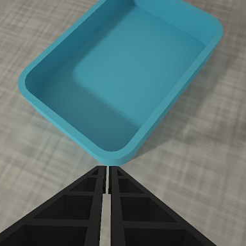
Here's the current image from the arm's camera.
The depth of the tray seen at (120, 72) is 21 centimeters.
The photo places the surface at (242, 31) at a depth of 23 centimeters.
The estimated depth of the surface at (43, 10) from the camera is 25 centimeters.
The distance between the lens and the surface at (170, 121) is 19 centimeters.
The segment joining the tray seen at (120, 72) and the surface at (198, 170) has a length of 11 centimeters.
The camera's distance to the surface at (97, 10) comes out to 21 centimeters.
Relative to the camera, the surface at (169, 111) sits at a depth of 20 centimeters.
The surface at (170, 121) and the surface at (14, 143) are 14 centimeters apart.
